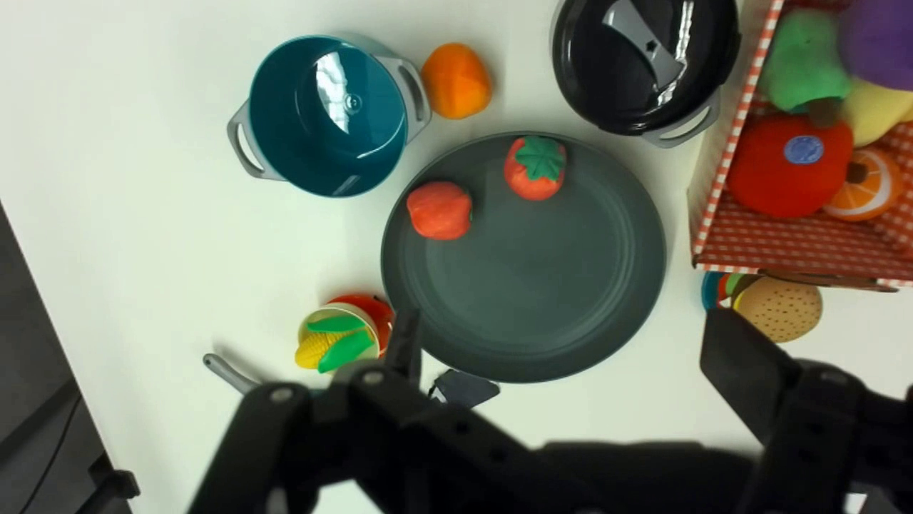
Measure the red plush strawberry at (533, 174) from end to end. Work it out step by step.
Physical size ≈ 4.9 cm
Edge pixels: (530, 199), (539, 136)
Apparent size = √((539 - 530)² + (199 - 136)²) = 64 px
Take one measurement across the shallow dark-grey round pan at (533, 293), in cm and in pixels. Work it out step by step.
Physical size ≈ 25.0 cm
Edge pixels: (381, 257), (664, 257)
Apparent size = 664 - 381 = 283 px
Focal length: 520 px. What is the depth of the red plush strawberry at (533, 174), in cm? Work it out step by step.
Distance from the camera = focal length × physical size / apparent size = 520 × 4.9 / 64 = 39.8 cm
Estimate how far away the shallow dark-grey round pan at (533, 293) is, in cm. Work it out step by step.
Distance from the camera = focal length × physical size / apparent size = 520 × 25.0 / 283 = 45.9 cm
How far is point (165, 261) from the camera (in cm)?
52.8
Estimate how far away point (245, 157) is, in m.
0.388
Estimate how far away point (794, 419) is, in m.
0.093
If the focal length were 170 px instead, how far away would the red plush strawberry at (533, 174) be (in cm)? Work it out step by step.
Distance from the camera = focal length × physical size / apparent size = 170 × 4.9 / 64 = 13.0 cm
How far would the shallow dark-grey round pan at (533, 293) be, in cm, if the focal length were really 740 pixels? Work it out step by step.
Distance from the camera = focal length × physical size / apparent size = 740 × 25.0 / 283 = 65.4 cm
